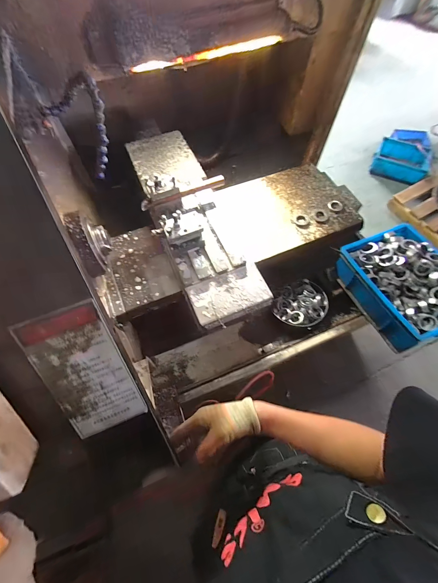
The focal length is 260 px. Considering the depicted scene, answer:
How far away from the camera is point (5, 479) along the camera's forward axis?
25.3 centimetres

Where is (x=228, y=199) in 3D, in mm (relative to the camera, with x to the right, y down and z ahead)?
(35, -333, 951)

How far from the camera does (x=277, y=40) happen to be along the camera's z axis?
25.24 inches

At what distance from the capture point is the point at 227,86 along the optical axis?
1.089 m

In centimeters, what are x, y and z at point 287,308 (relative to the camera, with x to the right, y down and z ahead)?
(22.8, 5.6, 87.7)

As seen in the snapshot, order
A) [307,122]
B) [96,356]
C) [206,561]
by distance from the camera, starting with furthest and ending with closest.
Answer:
[307,122]
[206,561]
[96,356]

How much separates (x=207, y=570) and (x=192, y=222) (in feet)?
2.311

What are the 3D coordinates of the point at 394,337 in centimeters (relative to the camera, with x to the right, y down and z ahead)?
(49.8, 13.0, 75.1)

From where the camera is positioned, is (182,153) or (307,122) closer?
(182,153)

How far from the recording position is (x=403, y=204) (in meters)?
1.876

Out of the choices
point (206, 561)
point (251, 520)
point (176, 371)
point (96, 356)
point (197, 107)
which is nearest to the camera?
point (96, 356)

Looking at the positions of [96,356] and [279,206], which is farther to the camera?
[279,206]

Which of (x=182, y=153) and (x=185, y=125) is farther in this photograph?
(x=185, y=125)

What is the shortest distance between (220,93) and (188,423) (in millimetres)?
1248

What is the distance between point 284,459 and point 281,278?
0.671 meters

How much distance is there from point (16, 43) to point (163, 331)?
0.955 m

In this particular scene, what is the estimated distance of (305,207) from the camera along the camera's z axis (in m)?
0.894

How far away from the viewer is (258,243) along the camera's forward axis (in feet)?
2.885

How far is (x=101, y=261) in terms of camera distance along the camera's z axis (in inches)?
24.93

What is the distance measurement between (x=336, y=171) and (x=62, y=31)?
2.367 metres

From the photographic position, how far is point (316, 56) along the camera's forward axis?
2.700 ft

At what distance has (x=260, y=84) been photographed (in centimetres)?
108.6
